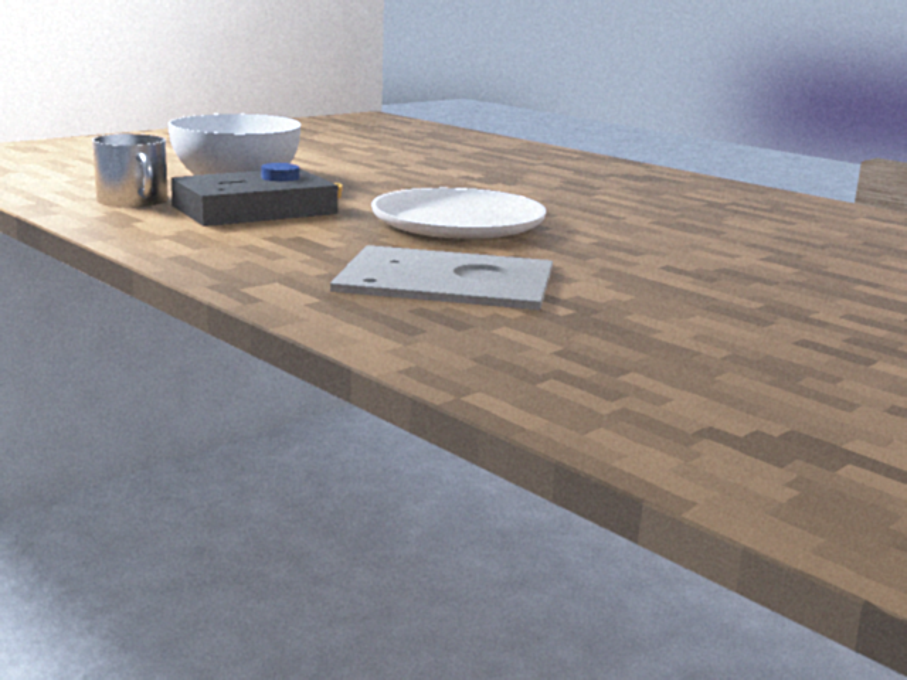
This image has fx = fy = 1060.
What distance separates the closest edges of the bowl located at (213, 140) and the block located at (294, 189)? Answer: 2.4 centimetres
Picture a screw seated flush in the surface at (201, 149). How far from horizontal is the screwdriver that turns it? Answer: 11 deg
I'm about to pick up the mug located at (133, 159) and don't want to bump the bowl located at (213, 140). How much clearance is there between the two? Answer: 3.5 centimetres
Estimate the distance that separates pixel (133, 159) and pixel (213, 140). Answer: 10.8 centimetres
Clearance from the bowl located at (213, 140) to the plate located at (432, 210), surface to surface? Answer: 16.3 centimetres
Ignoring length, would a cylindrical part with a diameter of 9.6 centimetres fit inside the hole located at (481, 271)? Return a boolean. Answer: false
